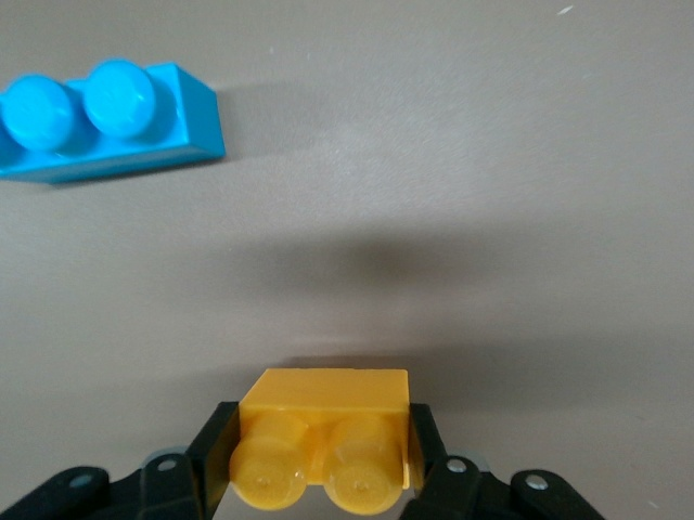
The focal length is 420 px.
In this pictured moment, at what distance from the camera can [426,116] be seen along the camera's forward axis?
0.185 m

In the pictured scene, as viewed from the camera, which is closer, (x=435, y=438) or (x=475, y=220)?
(x=435, y=438)

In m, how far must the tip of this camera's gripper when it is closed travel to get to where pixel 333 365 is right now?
0.043

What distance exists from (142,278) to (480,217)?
0.541 feet

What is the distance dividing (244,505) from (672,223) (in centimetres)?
24.8

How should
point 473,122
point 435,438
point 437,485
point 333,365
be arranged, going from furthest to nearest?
point 333,365
point 473,122
point 435,438
point 437,485

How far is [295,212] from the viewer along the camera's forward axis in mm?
196

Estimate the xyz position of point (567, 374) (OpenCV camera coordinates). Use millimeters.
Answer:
(102, 52, 197)

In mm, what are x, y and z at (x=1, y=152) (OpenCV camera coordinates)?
(-136, -44, 162)

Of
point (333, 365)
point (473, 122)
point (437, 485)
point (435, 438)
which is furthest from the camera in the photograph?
point (333, 365)

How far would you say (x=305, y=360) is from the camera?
206 mm

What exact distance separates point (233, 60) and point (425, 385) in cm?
17.5

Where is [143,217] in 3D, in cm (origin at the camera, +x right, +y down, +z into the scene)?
(-10.0, -2.3, 20.2)

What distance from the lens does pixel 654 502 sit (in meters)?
0.202

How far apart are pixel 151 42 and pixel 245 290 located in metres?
0.121

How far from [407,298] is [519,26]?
0.417 ft

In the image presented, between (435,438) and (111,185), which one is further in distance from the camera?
(111,185)

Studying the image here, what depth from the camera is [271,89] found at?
188mm

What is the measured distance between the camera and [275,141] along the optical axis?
0.192 metres

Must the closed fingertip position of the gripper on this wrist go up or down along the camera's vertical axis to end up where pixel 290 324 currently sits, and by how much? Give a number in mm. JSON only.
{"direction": "up", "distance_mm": 33}

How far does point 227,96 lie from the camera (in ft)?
0.624

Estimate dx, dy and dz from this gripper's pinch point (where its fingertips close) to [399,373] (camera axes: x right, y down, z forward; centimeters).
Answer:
(3.2, -1.5, 1.9)

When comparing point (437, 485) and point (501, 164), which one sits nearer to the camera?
point (437, 485)

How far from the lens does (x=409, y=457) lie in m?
0.148

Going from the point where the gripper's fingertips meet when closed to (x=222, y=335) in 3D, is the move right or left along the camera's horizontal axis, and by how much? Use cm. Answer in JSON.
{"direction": "left", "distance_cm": 5.3}

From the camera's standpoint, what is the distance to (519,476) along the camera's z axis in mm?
106

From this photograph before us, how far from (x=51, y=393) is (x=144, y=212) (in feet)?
0.366
